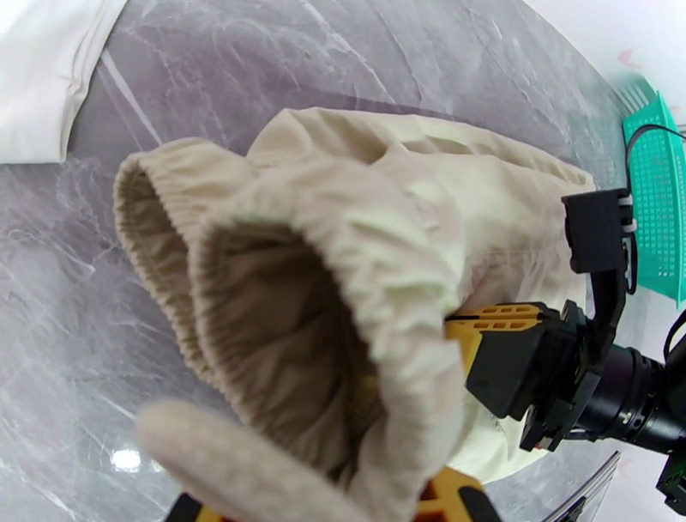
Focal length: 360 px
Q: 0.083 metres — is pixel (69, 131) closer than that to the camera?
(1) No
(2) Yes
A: 1
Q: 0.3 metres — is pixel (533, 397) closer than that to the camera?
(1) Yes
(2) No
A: 1
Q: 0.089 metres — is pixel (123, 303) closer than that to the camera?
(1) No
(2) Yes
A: 1
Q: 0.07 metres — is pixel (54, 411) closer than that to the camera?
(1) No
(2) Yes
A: 1
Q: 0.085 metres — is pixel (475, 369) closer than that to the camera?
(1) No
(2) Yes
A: 1
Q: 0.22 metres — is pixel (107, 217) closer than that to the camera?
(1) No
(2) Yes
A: 2
